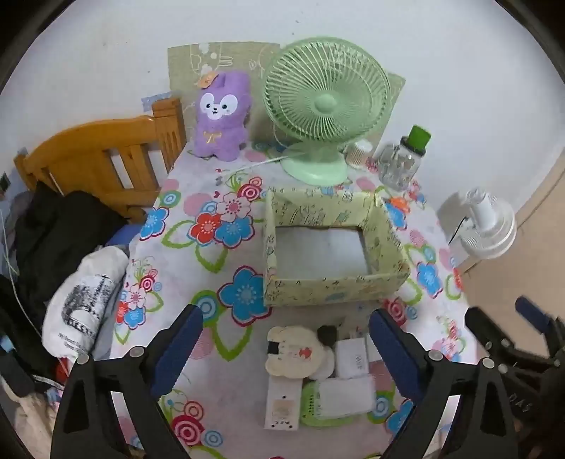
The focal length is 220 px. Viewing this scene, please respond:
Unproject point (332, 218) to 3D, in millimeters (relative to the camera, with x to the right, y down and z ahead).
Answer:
(85, -49, 379)

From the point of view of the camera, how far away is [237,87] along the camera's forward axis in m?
0.39

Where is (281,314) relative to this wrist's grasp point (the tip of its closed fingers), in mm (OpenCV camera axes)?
(-4, 68, 189)

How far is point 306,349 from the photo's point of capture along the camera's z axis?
266 millimetres

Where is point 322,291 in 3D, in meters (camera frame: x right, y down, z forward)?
(0.048, 0.058, 0.270)

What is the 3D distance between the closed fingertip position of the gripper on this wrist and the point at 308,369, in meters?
0.18

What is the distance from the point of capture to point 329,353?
0.28 meters

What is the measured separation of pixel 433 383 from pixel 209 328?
299 millimetres

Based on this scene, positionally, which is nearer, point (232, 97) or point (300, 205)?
point (300, 205)

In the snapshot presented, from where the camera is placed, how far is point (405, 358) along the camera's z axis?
69 millimetres

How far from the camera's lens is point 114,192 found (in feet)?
2.08

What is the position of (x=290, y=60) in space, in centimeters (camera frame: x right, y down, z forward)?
(0.9, -28.0, 23.8)

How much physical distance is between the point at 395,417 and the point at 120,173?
1.00 metres

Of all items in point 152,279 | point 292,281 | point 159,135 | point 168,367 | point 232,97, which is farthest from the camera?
point 159,135

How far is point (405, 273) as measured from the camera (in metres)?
0.27

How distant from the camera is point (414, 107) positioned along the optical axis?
1.444ft

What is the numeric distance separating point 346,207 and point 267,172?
0.729ft

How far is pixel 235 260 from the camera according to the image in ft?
1.17

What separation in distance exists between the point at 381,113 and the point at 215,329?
0.44 metres

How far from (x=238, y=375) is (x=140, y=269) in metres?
0.24

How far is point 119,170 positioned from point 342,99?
29.17 inches

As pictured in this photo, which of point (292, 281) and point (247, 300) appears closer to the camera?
point (292, 281)

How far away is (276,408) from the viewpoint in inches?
8.89

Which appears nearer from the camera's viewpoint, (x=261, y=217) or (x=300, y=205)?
(x=300, y=205)

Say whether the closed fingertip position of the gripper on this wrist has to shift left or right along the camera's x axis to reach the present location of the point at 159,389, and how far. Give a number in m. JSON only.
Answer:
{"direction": "left", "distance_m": 0.046}

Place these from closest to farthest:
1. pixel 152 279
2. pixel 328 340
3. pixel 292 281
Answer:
1. pixel 292 281
2. pixel 328 340
3. pixel 152 279

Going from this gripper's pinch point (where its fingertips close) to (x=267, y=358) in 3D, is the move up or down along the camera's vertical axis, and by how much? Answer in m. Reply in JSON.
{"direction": "down", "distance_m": 0.110}
